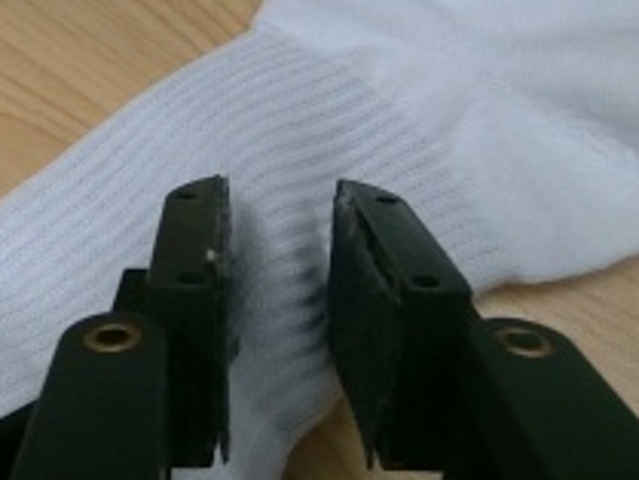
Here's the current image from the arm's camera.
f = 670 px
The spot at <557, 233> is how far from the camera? 123 millimetres
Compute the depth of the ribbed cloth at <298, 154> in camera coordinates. 110 millimetres
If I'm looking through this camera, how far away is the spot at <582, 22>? 143 millimetres
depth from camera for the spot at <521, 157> 128 millimetres
